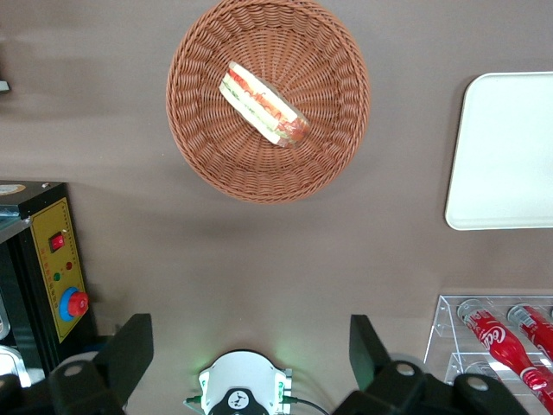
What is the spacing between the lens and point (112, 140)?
0.55m

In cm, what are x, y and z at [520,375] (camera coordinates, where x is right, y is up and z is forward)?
(40.2, -27.2, 55.6)

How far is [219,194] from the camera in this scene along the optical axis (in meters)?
0.59

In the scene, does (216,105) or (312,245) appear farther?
(312,245)

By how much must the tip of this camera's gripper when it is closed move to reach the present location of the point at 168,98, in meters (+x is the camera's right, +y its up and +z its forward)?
(-0.145, 0.214, 0.310)

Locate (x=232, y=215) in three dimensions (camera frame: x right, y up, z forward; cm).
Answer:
(-8.4, -0.7, 60.2)

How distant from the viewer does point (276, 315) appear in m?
0.68

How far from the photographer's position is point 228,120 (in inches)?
20.88

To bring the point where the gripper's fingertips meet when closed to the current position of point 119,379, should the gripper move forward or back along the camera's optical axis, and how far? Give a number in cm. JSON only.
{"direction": "back", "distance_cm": 4.6}

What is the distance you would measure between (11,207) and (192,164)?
0.828ft

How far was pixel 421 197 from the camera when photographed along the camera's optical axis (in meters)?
0.59

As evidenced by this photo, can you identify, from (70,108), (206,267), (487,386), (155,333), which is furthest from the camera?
(155,333)

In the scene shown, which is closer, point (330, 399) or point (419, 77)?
point (419, 77)

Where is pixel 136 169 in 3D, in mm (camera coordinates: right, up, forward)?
(-242, 72, 569)

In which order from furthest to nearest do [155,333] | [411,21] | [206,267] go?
[155,333]
[206,267]
[411,21]

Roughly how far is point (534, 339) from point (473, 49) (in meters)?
0.52

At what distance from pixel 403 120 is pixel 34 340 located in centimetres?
67.7

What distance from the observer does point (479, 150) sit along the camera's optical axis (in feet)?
1.84

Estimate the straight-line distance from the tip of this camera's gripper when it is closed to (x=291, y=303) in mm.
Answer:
528

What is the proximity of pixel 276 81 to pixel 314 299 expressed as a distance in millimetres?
414

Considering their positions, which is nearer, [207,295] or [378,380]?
[378,380]

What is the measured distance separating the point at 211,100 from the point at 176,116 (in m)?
0.06

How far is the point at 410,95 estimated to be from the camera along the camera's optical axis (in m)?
0.53

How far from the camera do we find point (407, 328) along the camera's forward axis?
2.295 feet

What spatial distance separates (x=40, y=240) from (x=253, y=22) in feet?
1.49

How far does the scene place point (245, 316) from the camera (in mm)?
683

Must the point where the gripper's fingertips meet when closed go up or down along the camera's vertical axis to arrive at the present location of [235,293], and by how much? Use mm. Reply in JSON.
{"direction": "down", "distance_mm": 109}
